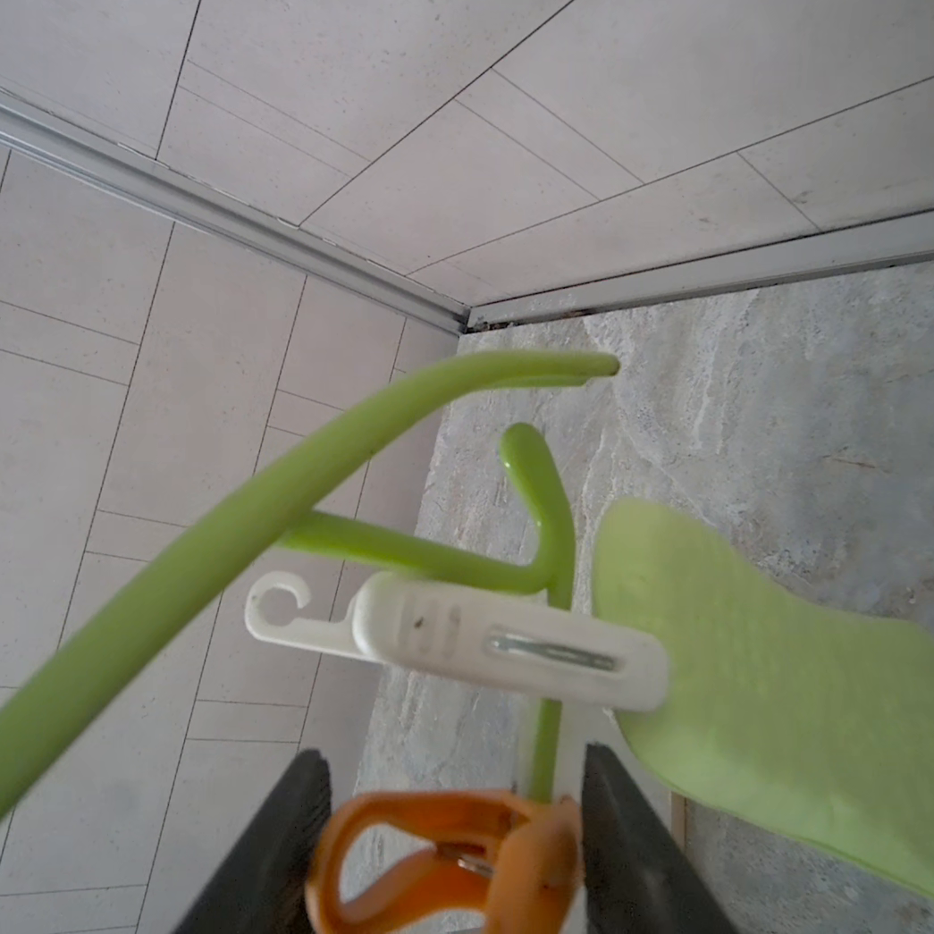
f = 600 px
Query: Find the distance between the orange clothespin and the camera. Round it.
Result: 3 inches
